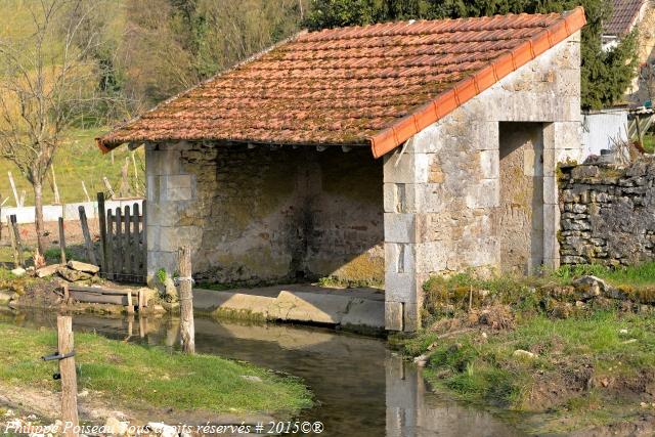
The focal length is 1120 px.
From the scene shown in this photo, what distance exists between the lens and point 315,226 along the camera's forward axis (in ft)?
63.4

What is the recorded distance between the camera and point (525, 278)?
48.5 feet

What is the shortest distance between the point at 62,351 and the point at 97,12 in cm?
2193

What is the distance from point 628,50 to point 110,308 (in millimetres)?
14651

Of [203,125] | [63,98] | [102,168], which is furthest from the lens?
[102,168]

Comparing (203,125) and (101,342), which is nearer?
(101,342)

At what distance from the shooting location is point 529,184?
16.4 metres

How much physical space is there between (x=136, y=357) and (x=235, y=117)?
5.29 meters

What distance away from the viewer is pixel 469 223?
49.8 ft

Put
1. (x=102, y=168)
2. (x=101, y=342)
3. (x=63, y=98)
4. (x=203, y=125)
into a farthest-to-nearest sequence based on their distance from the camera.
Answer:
1. (x=102, y=168)
2. (x=63, y=98)
3. (x=203, y=125)
4. (x=101, y=342)

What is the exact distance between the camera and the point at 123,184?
28.7 metres

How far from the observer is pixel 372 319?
15.4 m

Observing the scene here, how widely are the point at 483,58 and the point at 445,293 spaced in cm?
331

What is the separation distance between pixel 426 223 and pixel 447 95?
5.48 ft

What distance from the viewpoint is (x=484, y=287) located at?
14.4m

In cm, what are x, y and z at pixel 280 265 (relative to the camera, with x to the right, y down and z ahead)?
(-80, 80, 1917)

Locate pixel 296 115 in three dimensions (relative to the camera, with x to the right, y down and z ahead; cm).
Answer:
(-44, -147, 1598)

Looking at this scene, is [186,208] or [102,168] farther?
[102,168]

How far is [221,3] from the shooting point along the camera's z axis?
117 ft

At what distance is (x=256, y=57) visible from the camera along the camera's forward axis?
18984 millimetres

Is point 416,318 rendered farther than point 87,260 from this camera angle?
No

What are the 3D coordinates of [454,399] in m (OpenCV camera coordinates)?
(1.31, 1.86, 11.51)

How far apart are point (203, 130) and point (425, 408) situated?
710 centimetres
